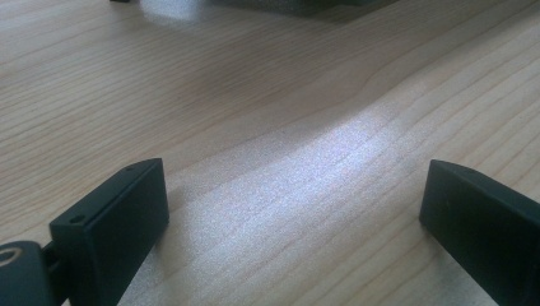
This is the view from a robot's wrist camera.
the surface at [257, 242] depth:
11.9 cm
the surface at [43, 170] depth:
13.8 cm
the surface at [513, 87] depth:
16.1 cm
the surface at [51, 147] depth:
14.5 cm
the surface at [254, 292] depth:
10.9 cm
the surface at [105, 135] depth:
14.9 cm
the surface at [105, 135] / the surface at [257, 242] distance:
10.1 cm
